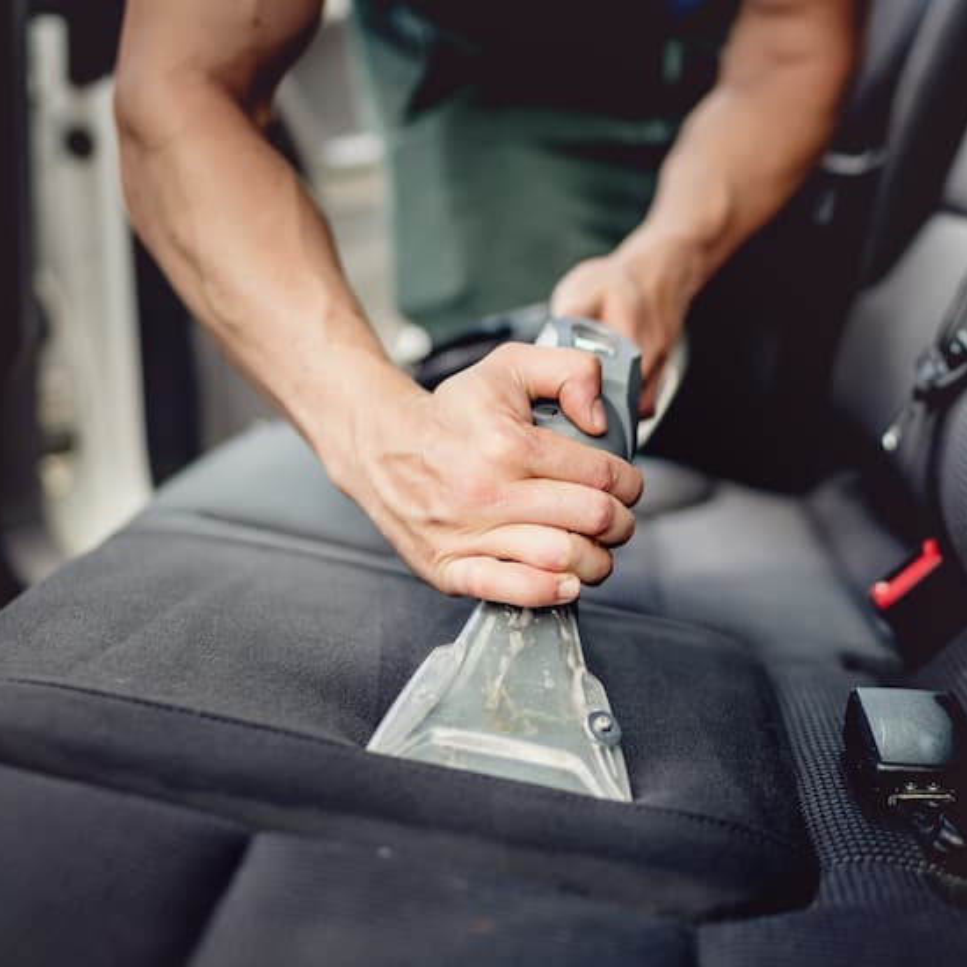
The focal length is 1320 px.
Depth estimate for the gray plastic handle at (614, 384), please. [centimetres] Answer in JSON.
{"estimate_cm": 77.4}
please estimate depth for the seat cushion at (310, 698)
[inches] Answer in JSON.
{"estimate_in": 25.4}
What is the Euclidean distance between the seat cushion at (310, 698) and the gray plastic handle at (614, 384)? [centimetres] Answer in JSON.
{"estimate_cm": 26.0}
